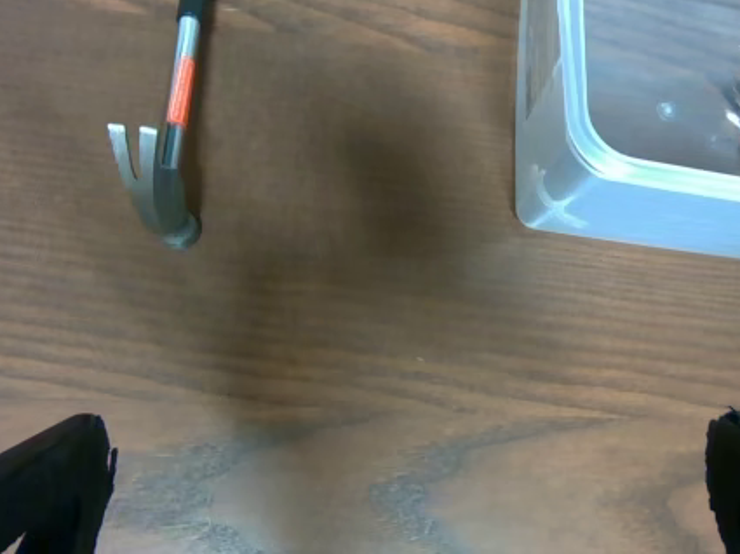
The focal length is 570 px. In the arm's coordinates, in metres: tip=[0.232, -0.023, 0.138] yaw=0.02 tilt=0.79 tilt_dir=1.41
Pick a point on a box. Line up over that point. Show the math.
Box: at (671, 11)
Going straight down, the gripper lands at: (359, 432)
Offset right in the image ≈ 0.172 m
Offset up in the image ≈ 0.239 m
Image right, in the arm's axes = (cos(yaw), sin(yaw)) = (cos(0.02), sin(0.02)) = (1.000, 0.020)
Image up, in the arm's axes = (-sin(yaw), cos(yaw)) = (-0.020, 1.000)
Move = offset right × image right + offset up × image up = 0.172 × (1.000, 0.020) + 0.239 × (-0.020, 1.000) = (0.167, 0.242) m
New position = tip + move = (0.232, -0.023) + (0.167, 0.242) = (0.399, 0.219) m
Length of the move = √(0.167² + 0.242²) = 0.294 m
Already lined up (within 0.02 m)? 0.294 ≥ 0.02, so no
